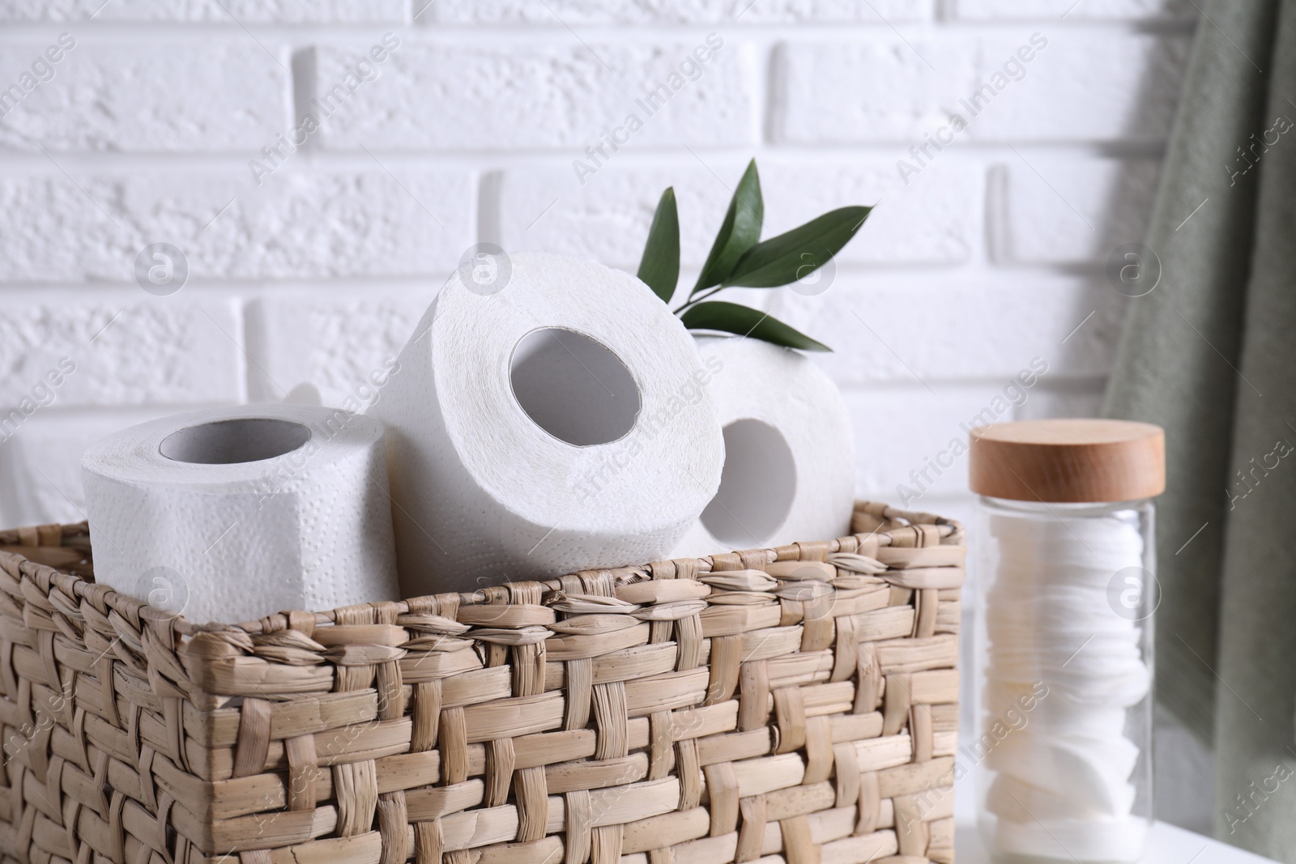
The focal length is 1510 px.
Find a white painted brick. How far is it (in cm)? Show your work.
Pixel: (708, 196)
Opposite edges: (486, 207), (976, 207)
Apparent size = 976 - 486 = 490 px
True size ≈ 22.0 cm
Depth = focal length * true size / apparent size = 1510 * 22.0 / 490 = 67.8 cm
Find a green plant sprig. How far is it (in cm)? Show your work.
Pixel: (744, 261)
Opposite edges: (641, 276), (859, 229)
Apparent size = sqrt((859 - 641)^2 + (276 - 229)^2) = 223 px
True size ≈ 8.2 cm
Depth = focal length * true size / apparent size = 1510 * 8.2 / 223 = 55.5 cm
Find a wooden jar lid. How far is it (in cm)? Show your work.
Pixel: (1067, 461)
Opposite edges: (971, 461), (1163, 459)
Apparent size = sqrt((1163 - 971)^2 + (461 - 459)^2) = 192 px
True size ≈ 6.7 cm
Depth = focal length * true size / apparent size = 1510 * 6.7 / 192 = 52.7 cm
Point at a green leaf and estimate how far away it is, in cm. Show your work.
Pixel: (747, 324)
Opposite edges: (686, 310), (831, 349)
Apparent size = sqrt((831 - 686)^2 + (349 - 310)^2) = 150 px
True size ≈ 5.4 cm
Depth = focal length * true size / apparent size = 1510 * 5.4 / 150 = 54.4 cm
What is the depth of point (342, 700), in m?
0.409
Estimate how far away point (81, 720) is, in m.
0.452
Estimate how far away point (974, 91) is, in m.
0.703
